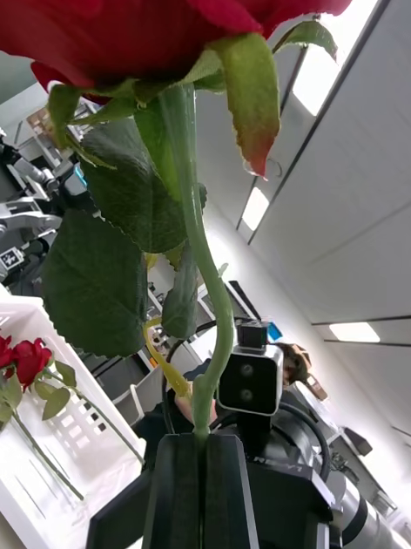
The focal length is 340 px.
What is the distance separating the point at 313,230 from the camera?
4.10 m

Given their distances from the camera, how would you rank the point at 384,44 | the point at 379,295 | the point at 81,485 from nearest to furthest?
1. the point at 81,485
2. the point at 384,44
3. the point at 379,295

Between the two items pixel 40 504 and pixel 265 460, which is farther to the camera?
pixel 40 504

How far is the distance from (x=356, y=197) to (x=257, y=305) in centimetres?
319.6

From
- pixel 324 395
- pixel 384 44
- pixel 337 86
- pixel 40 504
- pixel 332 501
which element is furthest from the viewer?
pixel 324 395

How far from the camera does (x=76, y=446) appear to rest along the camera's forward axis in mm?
641

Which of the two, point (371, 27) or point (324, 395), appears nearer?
point (371, 27)

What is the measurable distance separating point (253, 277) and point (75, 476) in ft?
18.47

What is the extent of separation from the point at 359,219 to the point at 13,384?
10.867ft

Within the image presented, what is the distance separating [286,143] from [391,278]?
172.9cm

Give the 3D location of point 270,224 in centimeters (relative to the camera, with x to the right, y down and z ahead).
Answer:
(94.1, -72.9, 497.3)

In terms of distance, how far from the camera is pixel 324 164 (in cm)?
317.2

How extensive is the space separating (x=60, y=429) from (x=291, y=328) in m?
5.66

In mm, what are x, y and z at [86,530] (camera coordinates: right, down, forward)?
(-163, 351, 463)

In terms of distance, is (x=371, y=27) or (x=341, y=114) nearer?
(x=371, y=27)

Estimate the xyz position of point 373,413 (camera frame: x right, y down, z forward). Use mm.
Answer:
(2843, 2349, 5735)

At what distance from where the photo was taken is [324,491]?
0.20 meters

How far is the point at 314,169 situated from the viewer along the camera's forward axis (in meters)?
3.34

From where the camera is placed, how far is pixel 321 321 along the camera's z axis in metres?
5.66

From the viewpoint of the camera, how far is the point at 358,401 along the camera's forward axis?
18.904ft

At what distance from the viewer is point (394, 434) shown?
567.8 cm

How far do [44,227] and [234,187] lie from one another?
146.45 inches

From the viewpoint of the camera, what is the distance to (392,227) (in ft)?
9.66
